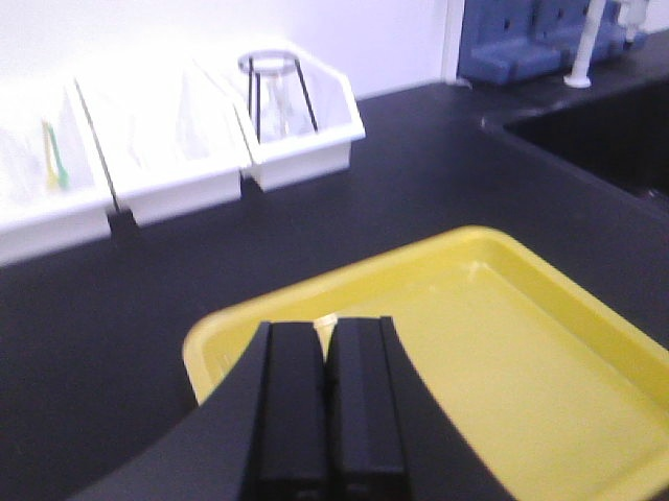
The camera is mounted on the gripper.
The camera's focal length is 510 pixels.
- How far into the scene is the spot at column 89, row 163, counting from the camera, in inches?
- Its depth is about 21.8 inches.
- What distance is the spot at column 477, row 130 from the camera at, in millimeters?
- Roughly 799 millimeters.
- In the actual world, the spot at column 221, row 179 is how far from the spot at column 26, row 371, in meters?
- I'd say 0.291 meters.
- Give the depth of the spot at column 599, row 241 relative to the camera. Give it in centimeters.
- 56.2 centimeters, roughly.
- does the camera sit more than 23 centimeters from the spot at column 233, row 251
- yes
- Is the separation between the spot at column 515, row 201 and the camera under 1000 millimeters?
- yes
